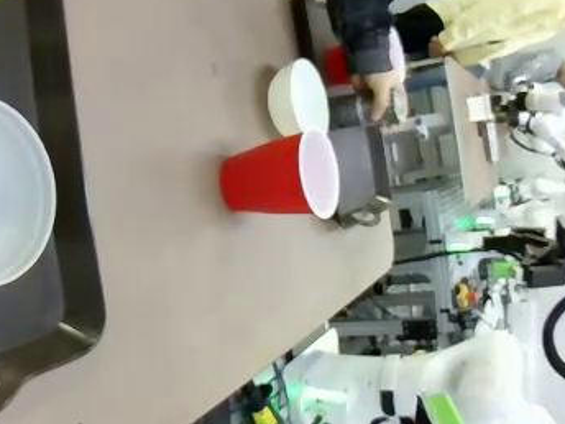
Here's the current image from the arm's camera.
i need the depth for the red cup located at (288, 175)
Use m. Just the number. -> 0.620
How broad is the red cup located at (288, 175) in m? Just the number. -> 0.078
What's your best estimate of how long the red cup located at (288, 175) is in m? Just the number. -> 0.134
